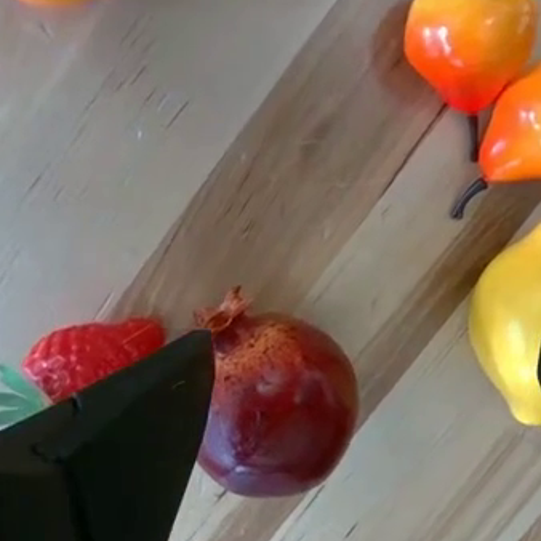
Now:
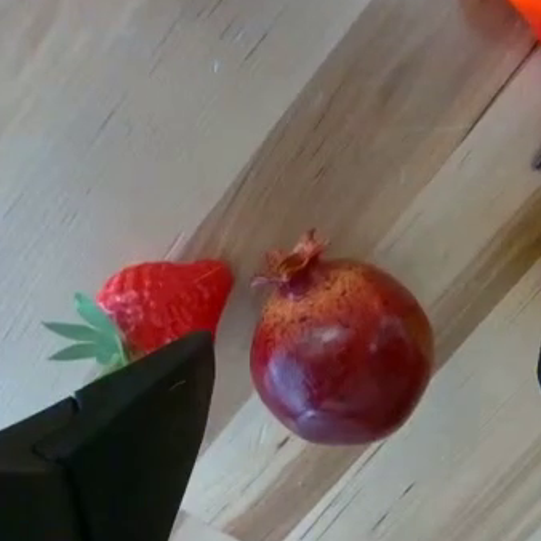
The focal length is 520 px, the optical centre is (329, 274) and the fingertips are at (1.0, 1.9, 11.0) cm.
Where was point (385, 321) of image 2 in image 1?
[307, 376]
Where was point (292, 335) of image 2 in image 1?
[217, 393]
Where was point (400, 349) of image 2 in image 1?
[323, 403]
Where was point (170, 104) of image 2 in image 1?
[95, 170]
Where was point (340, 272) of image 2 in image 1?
[263, 329]
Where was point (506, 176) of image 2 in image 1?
[427, 225]
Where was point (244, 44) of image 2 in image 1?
[166, 111]
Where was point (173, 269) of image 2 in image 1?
[101, 331]
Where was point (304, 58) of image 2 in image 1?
[227, 122]
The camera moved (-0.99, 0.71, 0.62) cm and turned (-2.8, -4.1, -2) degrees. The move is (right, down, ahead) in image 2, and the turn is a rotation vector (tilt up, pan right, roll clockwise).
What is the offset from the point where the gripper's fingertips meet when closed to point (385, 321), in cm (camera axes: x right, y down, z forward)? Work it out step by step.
Same point in image 1: (307, 376)
Lens distortion: small
Corrected for the turn = (307, 376) rotated by (2.8, 4.1, 2) degrees = (341, 350)
Shift in x = 341 - 385 = -44 px
Pixels from centre = 341 - 329 = 12 px
Depth = (focal length · move right - pixels from centre · move ahead) / shift = (520 · (-0.99) - 12 · 0.62) / (-44) = (-514.8 - 7.44) / (-44) = -522.24 / (-44) = 11.9 cm
Right of the camera = (x - centre x) · depth / focal length = (385 - 329) · 11.9 / 520 = 1.3 cm
Down from the camera = (y - centre y) · depth / focal length = (321 - 274) · 11.9 / 520 = 1.1 cm
Offset = (right, down, depth) - fingertips = (1.3, 1.1, 11.9) - (1.0, 1.9, 11.0) = (0.3, -0.8, 0.9) cm
If I closed now, would that point be between the fingertips? maybe
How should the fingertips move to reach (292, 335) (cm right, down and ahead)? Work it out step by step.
Same point in image 1: (217, 393)
Lens distortion: small
Corrected for the turn = (217, 393) rotated by (2.8, 4.1, 2) degrees = (253, 362)
Shift in x = 253 - 292 = -39 px
Pixels from centre = 253 - 329 = -76 px
Depth = (focal length · move right - pixels from centre · move ahead) / shift = (520 · (-0.99) - (-76) · 0.62) / (-39) = (-514.8 - (-47.12)) / (-39) = -467.68 / (-39) = 12.0 cm
Right of the camera = (x - centre x) · depth / focal length = (292 - 329) · 12.0 / 520 = -0.9 cm
Down from the camera = (y - centre y) · depth / focal length = (335 - 274) · 12.0 / 520 = 1.4 cm
Offset = (right, down, depth) - fingertips = (-0.9, 1.4, 12.0) - (1.0, 1.9, 11.0) = (-1.9, -0.5, 1.0) cm
If I closed now, would that point be between the fingertips? maybe
